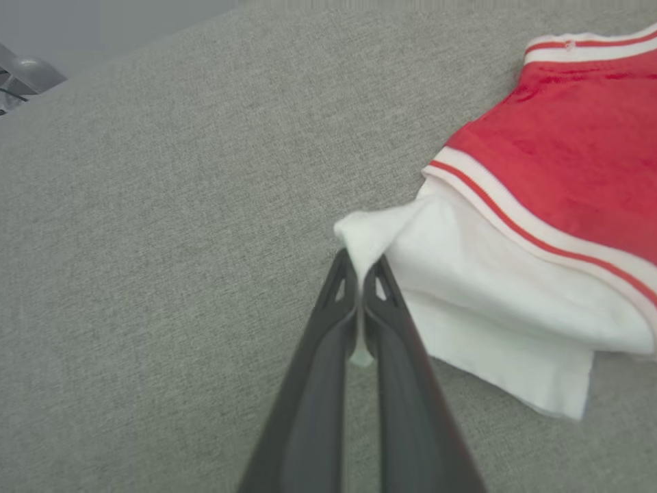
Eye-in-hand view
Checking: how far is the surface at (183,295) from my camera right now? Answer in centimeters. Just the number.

16.2

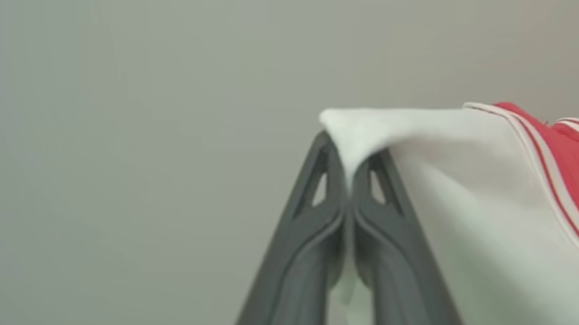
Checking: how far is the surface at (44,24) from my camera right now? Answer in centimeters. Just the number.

36.2

